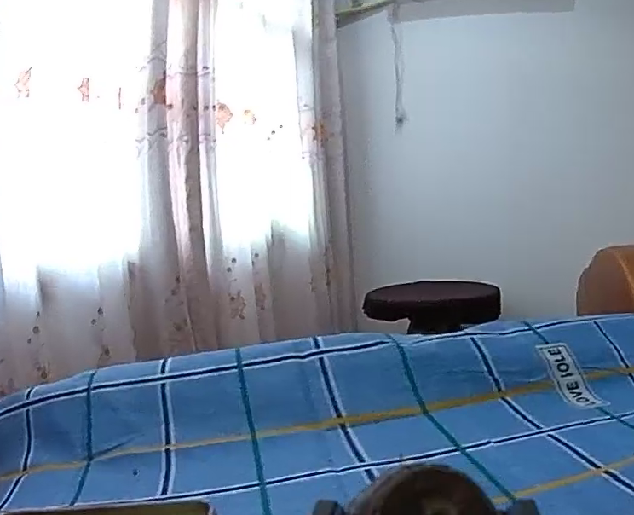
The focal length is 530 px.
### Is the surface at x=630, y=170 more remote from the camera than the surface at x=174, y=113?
yes

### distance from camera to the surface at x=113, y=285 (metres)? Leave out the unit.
1.35

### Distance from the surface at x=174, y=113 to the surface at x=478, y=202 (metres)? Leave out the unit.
1.62

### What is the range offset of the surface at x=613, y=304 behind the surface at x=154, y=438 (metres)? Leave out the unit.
1.02

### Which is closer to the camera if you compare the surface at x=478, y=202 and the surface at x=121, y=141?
surface at x=121, y=141

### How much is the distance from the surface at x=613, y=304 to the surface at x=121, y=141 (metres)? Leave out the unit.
1.55

